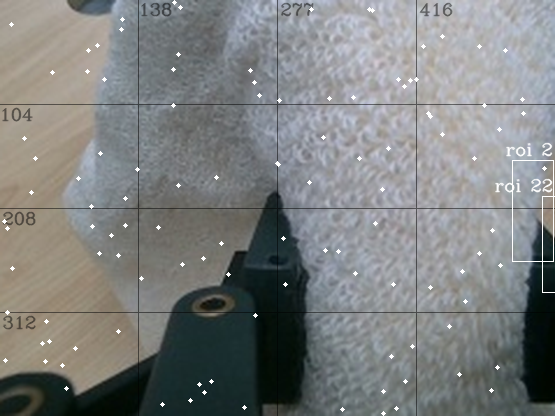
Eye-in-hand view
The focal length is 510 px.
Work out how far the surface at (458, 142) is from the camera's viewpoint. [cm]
7.0 centimetres
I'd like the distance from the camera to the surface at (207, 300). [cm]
7.7 centimetres
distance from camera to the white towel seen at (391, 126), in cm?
7.2 centimetres
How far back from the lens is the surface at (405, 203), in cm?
7.2 centimetres
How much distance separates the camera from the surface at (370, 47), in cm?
7.2 centimetres
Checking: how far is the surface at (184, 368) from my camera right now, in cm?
6.3 centimetres
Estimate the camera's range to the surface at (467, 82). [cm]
7.0 centimetres
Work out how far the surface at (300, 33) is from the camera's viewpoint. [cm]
7.6 centimetres
